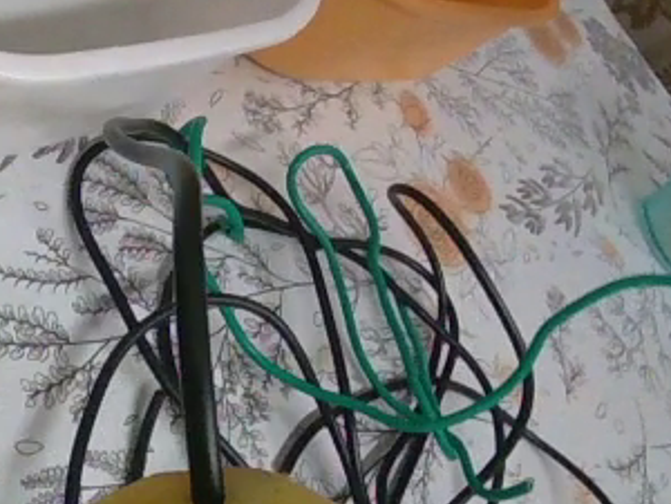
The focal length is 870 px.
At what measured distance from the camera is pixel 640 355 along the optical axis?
0.423 m

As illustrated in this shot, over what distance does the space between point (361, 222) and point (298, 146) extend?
0.116 feet

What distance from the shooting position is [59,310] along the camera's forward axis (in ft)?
0.701

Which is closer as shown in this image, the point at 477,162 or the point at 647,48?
the point at 477,162

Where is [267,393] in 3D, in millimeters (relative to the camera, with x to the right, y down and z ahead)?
(-20, 40, 252)

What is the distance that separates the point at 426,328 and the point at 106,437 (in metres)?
0.140

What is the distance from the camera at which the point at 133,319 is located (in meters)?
0.224

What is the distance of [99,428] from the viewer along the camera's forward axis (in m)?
0.208

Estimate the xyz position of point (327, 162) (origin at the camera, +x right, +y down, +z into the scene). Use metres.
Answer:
(-0.004, -0.033, 0.321)

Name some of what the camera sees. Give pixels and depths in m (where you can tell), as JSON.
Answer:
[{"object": "black cable", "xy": [184, 337]}, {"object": "white tub", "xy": [34, 66], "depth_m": 0.154}, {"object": "orange tub", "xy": [414, 23], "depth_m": 0.291}]

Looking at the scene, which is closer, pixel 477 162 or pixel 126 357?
pixel 126 357

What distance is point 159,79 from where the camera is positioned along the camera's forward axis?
20.1 centimetres

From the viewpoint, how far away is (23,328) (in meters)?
0.205

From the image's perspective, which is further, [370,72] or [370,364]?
[370,72]

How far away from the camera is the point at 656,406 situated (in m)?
0.413

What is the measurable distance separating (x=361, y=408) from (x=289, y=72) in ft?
0.404

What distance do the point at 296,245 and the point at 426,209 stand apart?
81 mm

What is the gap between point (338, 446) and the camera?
25.7 centimetres
